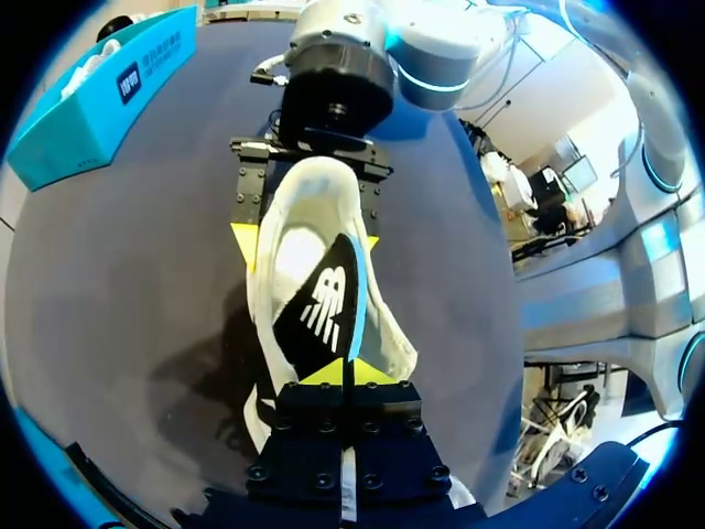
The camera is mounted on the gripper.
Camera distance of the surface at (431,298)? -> 10.2 inches, roughly.
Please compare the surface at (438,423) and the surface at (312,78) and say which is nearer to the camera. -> Pretty sure it's the surface at (312,78).
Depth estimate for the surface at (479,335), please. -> Close to 10.7 inches.
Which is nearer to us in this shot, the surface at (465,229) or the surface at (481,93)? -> The surface at (465,229) is the nearer one.
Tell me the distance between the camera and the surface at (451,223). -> Maybe 12.1 inches.
